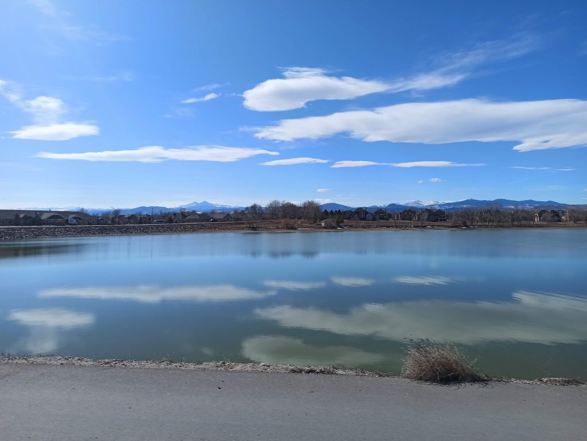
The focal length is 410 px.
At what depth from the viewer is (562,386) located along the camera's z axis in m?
6.15

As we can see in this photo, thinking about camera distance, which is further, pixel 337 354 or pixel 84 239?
pixel 84 239

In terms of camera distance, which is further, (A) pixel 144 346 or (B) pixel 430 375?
(A) pixel 144 346

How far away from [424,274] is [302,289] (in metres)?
8.07

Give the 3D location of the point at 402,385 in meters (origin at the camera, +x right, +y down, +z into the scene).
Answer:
(1.57, 2.38, 5.98)

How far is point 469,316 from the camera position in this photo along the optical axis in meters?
13.0

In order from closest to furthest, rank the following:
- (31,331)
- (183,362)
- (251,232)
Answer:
(183,362) < (31,331) < (251,232)

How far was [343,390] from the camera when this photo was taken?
576 centimetres

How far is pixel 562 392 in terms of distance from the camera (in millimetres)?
5797

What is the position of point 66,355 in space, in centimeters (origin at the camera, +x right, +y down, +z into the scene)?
(-494, 294, 902)

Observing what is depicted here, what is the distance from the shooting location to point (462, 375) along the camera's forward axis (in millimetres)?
6250

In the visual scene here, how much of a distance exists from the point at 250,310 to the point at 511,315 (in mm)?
8441

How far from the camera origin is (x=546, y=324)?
1209 centimetres

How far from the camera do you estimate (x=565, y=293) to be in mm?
17016

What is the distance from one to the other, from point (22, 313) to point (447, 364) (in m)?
13.8

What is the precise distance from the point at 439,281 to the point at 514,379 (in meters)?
13.9

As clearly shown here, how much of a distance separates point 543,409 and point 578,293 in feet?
48.6

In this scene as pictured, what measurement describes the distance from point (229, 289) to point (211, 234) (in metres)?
56.5

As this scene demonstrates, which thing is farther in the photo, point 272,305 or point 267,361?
point 272,305

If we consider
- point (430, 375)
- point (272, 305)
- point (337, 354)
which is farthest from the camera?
point (272, 305)

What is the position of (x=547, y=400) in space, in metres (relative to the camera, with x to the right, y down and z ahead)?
(3.35, 2.37, 5.46)

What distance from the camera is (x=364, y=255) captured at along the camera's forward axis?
3347 centimetres

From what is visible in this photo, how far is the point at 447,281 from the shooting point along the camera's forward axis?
20.2 metres
